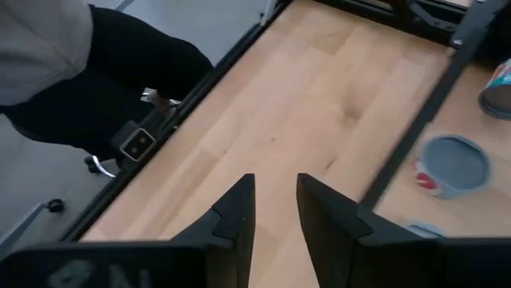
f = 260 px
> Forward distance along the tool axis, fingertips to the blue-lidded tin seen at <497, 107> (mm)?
236
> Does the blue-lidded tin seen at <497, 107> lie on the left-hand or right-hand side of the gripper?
right
